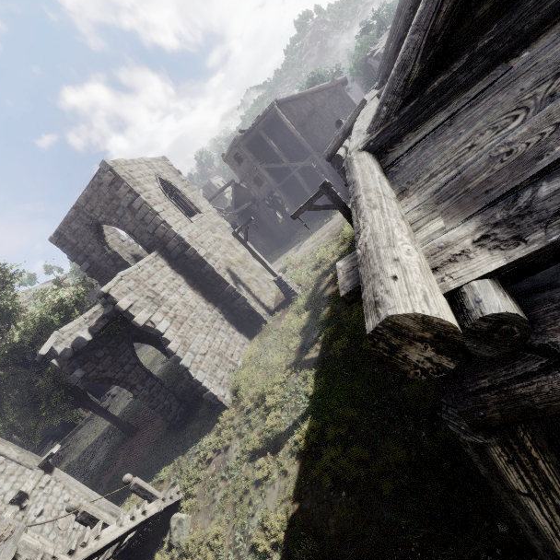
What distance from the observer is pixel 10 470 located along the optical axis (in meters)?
8.95

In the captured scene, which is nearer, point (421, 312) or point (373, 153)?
point (421, 312)

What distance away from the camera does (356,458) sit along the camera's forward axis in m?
6.73

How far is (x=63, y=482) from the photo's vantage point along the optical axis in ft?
32.3

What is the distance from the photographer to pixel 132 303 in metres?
11.7

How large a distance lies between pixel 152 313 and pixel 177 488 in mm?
6447

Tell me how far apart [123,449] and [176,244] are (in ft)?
38.4

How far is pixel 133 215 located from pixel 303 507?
564 inches

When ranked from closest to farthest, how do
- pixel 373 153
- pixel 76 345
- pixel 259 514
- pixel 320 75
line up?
pixel 373 153 → pixel 259 514 → pixel 76 345 → pixel 320 75

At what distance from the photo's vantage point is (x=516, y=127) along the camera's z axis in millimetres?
1694

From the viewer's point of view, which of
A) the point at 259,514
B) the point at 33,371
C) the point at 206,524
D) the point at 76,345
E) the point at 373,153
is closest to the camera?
the point at 373,153

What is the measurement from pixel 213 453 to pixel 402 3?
19.4 meters

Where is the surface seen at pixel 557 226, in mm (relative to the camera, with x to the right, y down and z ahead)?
(1132, -219, 1200)

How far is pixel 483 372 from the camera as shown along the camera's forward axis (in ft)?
4.50

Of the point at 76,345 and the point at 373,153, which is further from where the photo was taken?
the point at 76,345

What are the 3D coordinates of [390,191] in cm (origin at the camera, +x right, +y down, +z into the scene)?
(88, -70, 233)

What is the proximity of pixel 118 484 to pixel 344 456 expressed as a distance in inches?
453

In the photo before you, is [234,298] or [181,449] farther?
[234,298]

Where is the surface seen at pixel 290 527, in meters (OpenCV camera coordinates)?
(0.24, 5.63, 6.64)

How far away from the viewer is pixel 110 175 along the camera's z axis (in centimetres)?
1426

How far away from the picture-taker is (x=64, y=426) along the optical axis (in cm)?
2728

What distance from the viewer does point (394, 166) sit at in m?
2.63

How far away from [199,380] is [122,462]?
7.89m
